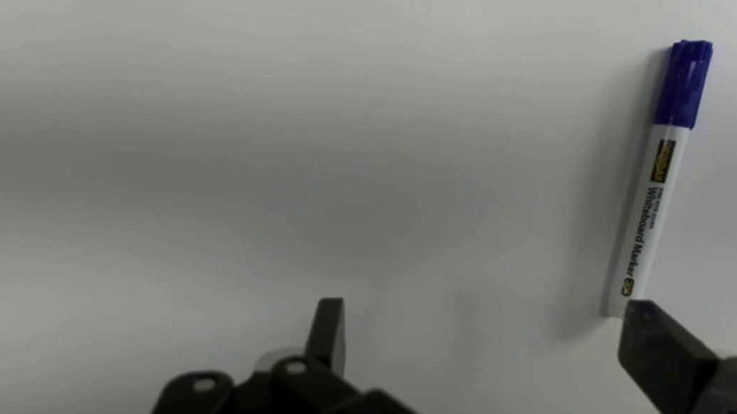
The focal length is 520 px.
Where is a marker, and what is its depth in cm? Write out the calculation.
Position in the image: (645, 211)
Edges: (618, 316), (695, 41)
Size in pixels = √((695 − 618)² + (316 − 41)²) = 286 px
True size ≈ 13.0 cm
Distance = focal length × true size ÷ size in pixels = 520 × 13.0 ÷ 286 = 23.6 cm
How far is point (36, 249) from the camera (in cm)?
23.2
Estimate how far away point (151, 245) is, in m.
0.236
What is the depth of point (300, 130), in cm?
23.0
